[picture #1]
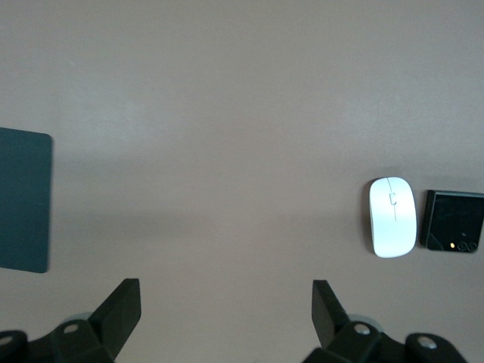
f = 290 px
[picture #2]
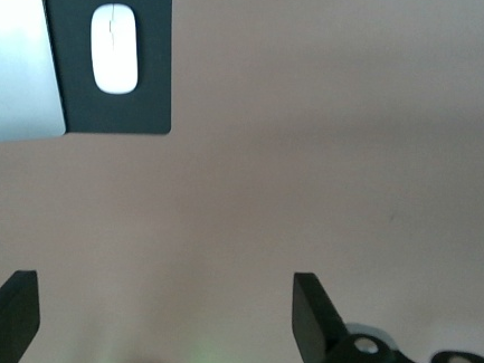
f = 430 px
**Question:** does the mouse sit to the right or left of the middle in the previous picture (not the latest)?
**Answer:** Right

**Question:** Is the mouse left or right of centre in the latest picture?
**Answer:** Left

